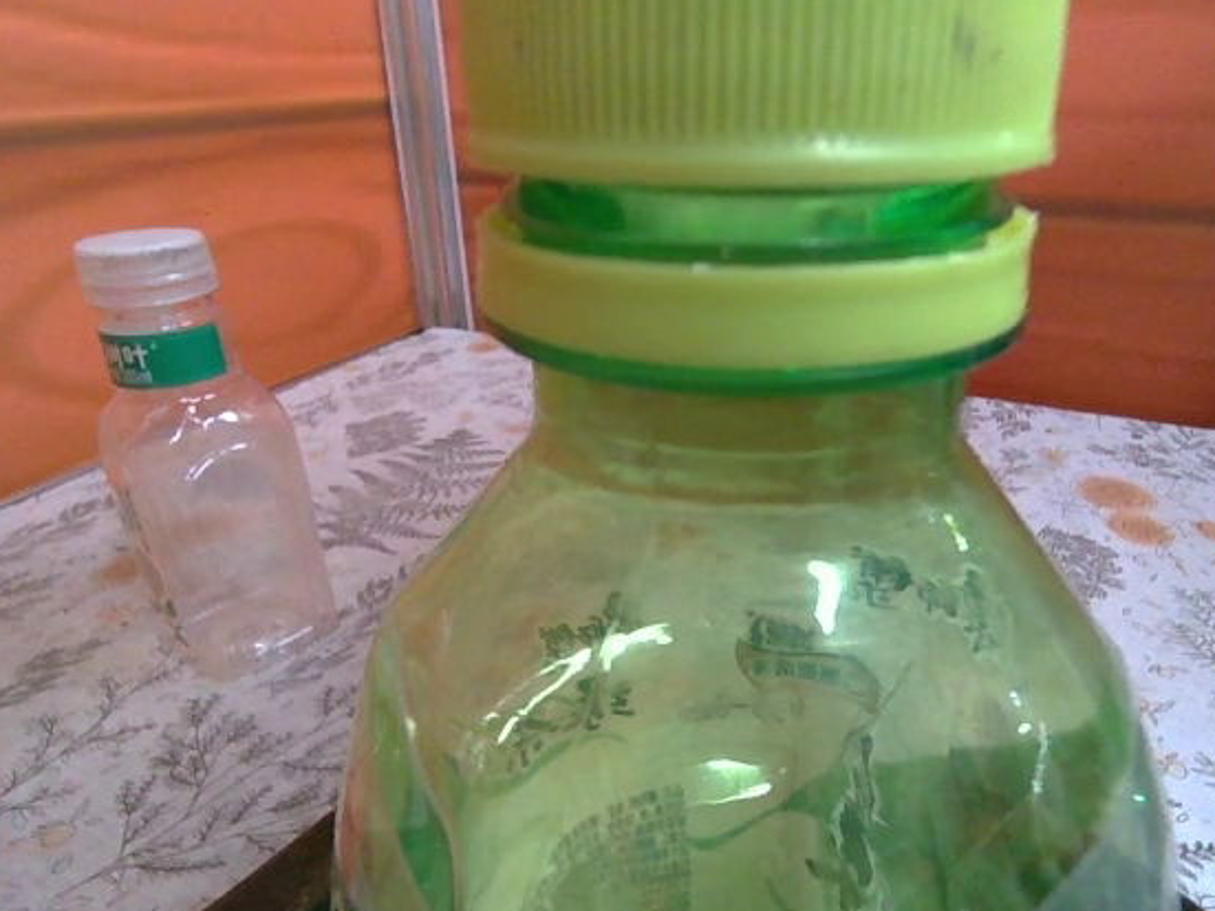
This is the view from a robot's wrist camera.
Q: Compared with panning right, does panning the camera left carry less or more chance of the bottle at (203, 468) blocking the middle of the view?
A: More.
Q: If the bottle at (203, 468) were pushed directly away from the centre of the photo, which way would it move in the image, right or left?
A: Left.
Q: Would you need to subtract from the white cap at (159, 265)'s x-coordinate to reach the centre's x?
A: No.
